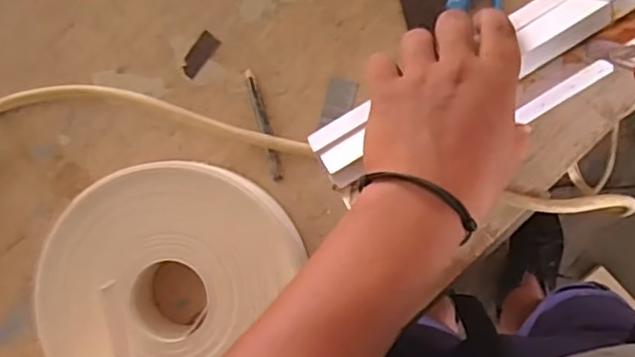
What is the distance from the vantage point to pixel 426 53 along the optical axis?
0.358 meters

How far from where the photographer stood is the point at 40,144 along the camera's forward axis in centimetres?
45.6

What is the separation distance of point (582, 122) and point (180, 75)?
281 millimetres

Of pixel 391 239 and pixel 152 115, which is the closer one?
pixel 391 239

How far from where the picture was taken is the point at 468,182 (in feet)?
1.032

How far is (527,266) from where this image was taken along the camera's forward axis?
115.8 cm

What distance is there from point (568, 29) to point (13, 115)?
1.294ft

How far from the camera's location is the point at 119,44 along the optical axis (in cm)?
44.5

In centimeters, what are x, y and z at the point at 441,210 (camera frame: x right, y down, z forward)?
(6.1, 1.6, 30.7)

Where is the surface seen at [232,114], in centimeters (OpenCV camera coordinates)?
(-6.1, -4.6, 43.8)

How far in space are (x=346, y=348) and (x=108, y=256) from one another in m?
0.195

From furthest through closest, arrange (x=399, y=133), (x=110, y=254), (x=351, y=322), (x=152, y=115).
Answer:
(x=152, y=115) > (x=110, y=254) > (x=399, y=133) > (x=351, y=322)

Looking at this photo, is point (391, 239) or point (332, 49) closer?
point (391, 239)

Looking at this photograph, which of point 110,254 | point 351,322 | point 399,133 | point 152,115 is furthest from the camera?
point 152,115

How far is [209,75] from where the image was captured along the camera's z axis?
17.38 inches

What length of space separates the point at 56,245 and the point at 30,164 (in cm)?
9.0

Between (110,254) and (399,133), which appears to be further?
(110,254)

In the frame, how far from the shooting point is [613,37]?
38.5 cm

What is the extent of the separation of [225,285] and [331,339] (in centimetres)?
14.2

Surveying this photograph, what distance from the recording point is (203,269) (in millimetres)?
399

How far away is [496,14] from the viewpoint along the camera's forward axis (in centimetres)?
36.3

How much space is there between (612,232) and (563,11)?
3.266 ft

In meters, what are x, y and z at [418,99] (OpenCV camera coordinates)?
(0.055, -0.043, 0.336)
